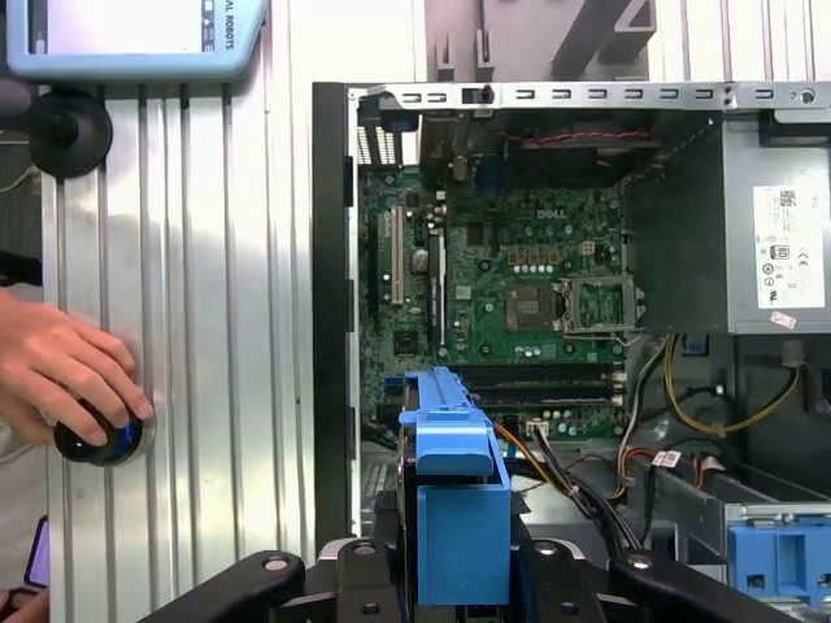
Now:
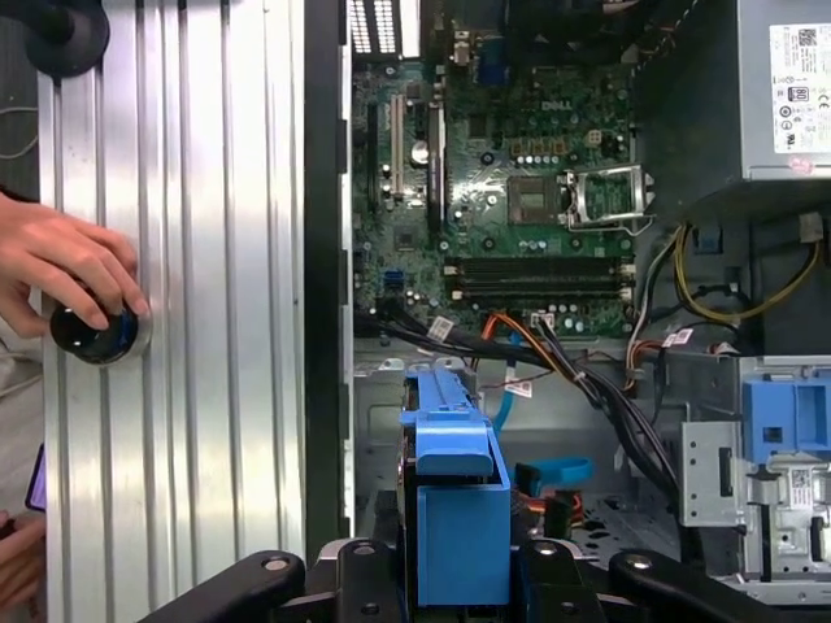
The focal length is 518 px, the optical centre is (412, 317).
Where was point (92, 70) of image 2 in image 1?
[95, 170]
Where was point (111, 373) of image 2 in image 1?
[114, 470]
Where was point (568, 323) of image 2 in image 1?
[561, 428]
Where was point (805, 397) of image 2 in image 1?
[786, 545]
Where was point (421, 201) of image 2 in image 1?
[420, 308]
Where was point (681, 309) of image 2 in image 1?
[668, 413]
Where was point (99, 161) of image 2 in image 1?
[102, 262]
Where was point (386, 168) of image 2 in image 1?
[386, 276]
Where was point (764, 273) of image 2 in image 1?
[748, 378]
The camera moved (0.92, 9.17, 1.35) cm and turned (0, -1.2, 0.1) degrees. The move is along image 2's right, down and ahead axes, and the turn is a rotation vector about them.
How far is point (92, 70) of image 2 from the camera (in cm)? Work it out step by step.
Same point in image 1: (95, 170)
Lens distortion: small
With the camera's turn undone = (95, 170) rotated by (0, 1.2, -0.1) degrees = (109, 172)
Disparity in y = 172 − 70 = 102 px
Pixels from centre = 172 − 317 = -145 px
Depth = (focal length × move down − pixels from centre × move ahead) / disparity = (518 × 9.17 − (-145) × 1.35) / 102 = (4750.06 − (-195.75)) / 102 = 4945.81 / 102 = 48.5 cm
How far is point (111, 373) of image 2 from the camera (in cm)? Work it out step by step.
Same point in image 1: (114, 470)
Lens distortion: small
With the camera's turn undone = (114, 470) rotated by (0, 1.2, -0.1) degrees = (129, 469)
Disparity in y = 469 − 373 = 96 px
Pixels from centre = 469 − 317 = 152 px
Depth = (focal length × move down − pixels from centre × move ahead) / disparity = (518 × 9.17 − 152 × 1.35) / 96 = (4750.06 − 205.2) / 96 = 4544.86 / 96 = 47.3 cm
